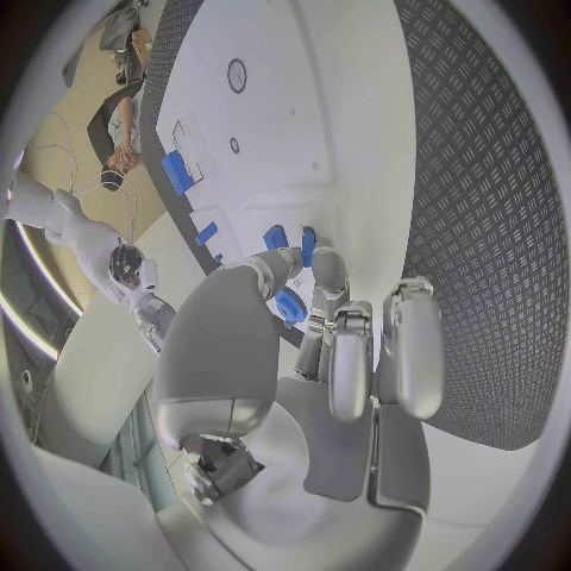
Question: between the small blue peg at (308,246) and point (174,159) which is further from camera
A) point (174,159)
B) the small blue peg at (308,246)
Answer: A

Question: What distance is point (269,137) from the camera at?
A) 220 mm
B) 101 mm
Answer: B

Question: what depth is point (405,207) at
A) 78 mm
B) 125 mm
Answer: A

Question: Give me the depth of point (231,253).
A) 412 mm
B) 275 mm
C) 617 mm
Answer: B

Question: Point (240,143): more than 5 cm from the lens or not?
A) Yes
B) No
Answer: A

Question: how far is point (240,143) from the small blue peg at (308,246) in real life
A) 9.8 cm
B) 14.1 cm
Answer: A

